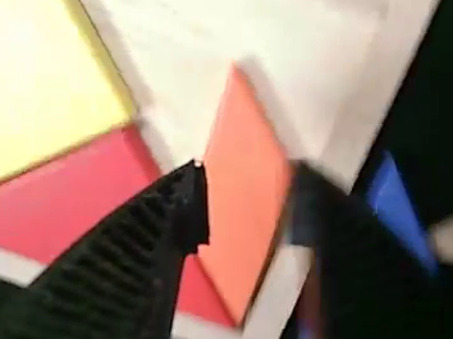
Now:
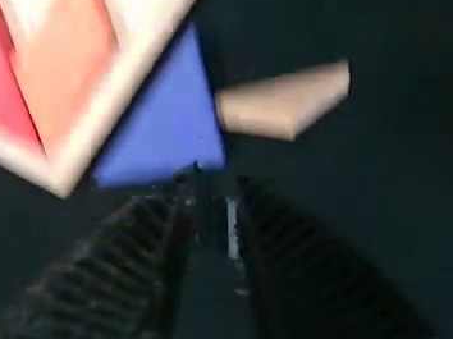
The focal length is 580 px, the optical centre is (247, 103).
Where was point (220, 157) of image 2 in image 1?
hidden
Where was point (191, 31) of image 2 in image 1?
[394, 159]
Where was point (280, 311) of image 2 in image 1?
on the gripper
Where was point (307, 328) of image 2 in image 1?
on the gripper
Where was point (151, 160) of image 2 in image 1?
hidden
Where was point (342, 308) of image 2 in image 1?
on the gripper
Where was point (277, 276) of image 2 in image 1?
on the gripper
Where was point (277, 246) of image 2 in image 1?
on the gripper
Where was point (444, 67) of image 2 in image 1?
out of view
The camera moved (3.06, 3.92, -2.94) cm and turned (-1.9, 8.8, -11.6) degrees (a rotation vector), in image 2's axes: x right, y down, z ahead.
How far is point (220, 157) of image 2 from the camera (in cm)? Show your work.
Match in image 1: hidden, so can't triangulate
Depth ≈ 20.4 cm
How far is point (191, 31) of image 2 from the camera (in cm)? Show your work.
Match in image 1: (394, 159)
Lens distortion: small
With the camera's turn undone = (394, 159) rotated by (1.9, -8.8, 11.6) degrees = (290, 157)
Disparity in y = 157 − 31 = 126 px
Pixels from centre = 157 − 103 = 54 px
Depth = (focal length × move down − pixels from centre × move ahead) / disparity = (580 × 3.92 − 54 × (-2.94)) / 126 = (2273.6 − (-158.76)) / 126 = 2432.36 / 126 = 19.3 cm
